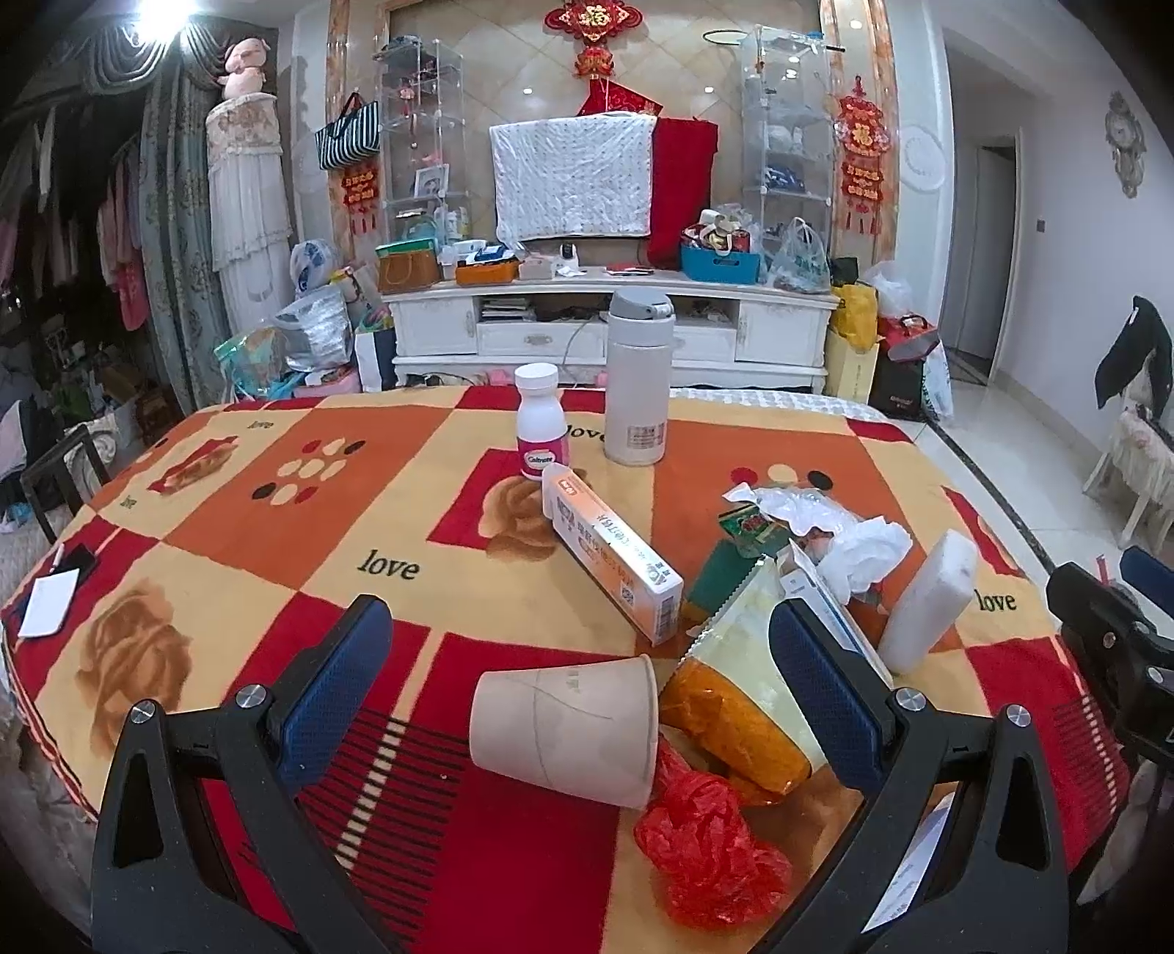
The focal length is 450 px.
Question: Going sideways from the left border of the picture to the pink-labelled pill bottle seen at (541,422), would the path cross the yellow snack pouch's horizontal position?
Answer: no

Question: If the tipped paper cup and the yellow snack pouch traded places, would the yellow snack pouch end up to the right or left of the tipped paper cup?
Answer: left

